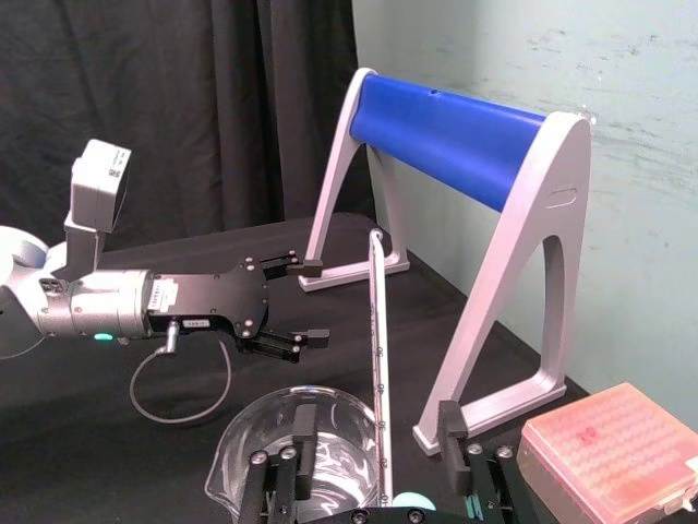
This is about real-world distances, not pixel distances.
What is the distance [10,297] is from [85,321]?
0.05 meters

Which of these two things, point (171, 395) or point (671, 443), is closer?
point (671, 443)

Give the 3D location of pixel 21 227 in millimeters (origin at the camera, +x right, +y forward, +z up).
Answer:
(-920, 1179, 115)

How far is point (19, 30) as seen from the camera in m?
0.97

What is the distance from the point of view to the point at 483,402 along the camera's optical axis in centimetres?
40.2

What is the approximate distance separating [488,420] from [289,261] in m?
0.23

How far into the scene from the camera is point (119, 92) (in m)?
1.05

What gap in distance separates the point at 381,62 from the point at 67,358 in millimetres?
1018

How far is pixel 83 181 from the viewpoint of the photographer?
9.35 inches

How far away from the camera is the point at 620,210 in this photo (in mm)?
639

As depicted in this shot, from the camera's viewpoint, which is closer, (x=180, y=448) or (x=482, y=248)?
(x=180, y=448)

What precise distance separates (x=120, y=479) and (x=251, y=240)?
436 mm

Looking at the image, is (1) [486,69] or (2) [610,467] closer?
(2) [610,467]

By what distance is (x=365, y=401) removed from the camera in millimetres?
421

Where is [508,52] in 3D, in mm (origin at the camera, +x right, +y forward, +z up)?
(278, 761, 386)

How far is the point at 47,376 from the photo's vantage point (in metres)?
0.45

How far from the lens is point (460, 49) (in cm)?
86.7
